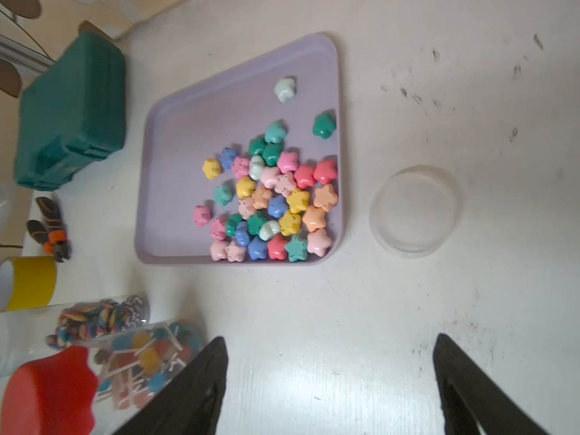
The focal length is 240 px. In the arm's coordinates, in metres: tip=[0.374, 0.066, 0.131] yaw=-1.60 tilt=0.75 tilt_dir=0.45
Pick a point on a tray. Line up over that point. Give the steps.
Tray: pixel (220, 112)
Spot straight below the gripper: (382, 303)
Gap right in the image ≈ -0.198 m
Gap up in the image ≈ 0.208 m
Image right, in the arm's axes = (cos(yaw), sin(yaw)) = (cos(-1.60), sin(-1.60)) = (-0.029, -1.000)
Image up, in the arm's axes = (-sin(yaw), cos(yaw)) = (1.000, -0.029)
Move = gap right * image right + gap up * image up = -0.198 * (-0.029, -1.000) + 0.208 * (1.000, -0.029) = (0.214, 0.192) m
Goal = tip + move = (0.374, 0.066) + (0.214, 0.192) = (0.588, 0.258) m
Distance to move = sqrt(0.214^2 + 0.192^2) = 0.288 m
Lined up already (within 0.02 m)? 0.288 >= 0.02, so no
